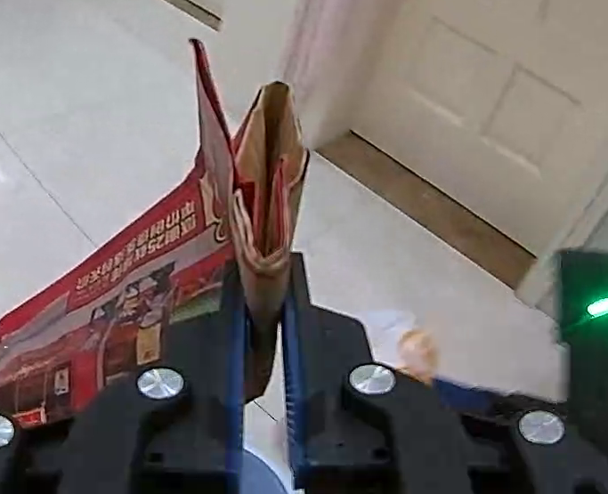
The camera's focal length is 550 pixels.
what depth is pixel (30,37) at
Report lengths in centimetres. 174.3 centimetres
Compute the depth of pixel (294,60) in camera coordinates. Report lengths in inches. 61.2 inches
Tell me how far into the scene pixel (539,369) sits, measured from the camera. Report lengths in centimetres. 133.2 centimetres
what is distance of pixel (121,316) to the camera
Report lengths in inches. 5.3 inches
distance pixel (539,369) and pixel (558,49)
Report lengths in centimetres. 87.4 centimetres
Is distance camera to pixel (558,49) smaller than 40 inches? Nope
